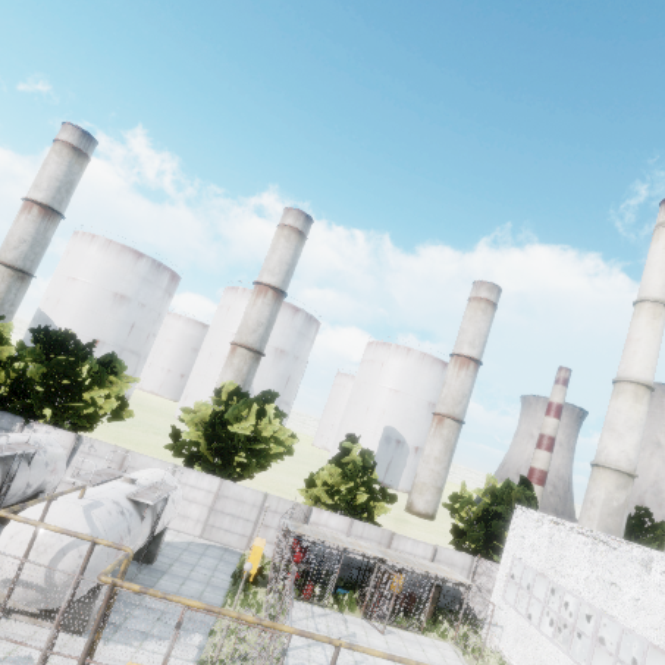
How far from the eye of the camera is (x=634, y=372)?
30468 millimetres

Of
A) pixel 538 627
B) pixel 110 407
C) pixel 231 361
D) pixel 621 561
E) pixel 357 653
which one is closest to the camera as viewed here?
pixel 621 561

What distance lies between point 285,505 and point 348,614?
26.2ft

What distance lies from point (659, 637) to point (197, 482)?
2490cm

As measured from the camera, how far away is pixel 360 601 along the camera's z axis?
26.2 metres

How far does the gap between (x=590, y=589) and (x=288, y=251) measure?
69.2 meters

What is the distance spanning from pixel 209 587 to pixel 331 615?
6167 millimetres

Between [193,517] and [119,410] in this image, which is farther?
[119,410]

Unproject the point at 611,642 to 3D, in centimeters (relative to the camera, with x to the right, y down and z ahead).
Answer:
(1489, 1661, 2259)

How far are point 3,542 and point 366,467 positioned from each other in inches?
868

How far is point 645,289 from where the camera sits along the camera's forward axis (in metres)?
32.3

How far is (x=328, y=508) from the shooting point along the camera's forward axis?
31303mm

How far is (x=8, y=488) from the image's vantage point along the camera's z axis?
65.8 feet

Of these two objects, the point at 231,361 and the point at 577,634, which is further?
the point at 231,361

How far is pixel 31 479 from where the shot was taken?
2174 cm

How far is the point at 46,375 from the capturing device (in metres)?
28.9

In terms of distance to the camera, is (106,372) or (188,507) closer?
(188,507)

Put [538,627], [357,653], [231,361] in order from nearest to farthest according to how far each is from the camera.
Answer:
[357,653]
[538,627]
[231,361]

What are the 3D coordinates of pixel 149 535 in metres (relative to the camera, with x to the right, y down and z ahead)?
(-7.42, 8.45, 19.68)

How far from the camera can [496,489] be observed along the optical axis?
33.7 m

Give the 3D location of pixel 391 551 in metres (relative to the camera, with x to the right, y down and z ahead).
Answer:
(3.67, 13.47, 27.57)

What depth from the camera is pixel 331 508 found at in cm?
3171

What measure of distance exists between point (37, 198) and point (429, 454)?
74.3 m
